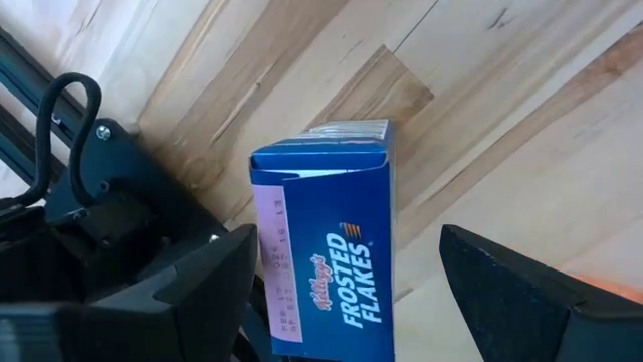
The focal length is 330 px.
blue cereal box position in the image:
(332, 250)
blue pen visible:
No
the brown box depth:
Brown box not visible
